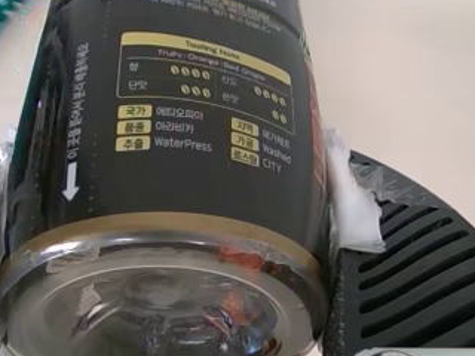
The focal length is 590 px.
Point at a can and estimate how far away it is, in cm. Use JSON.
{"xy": [161, 272], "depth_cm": 8.8}
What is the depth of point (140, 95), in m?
0.094
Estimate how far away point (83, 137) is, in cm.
9.2
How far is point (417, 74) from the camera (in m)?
0.368
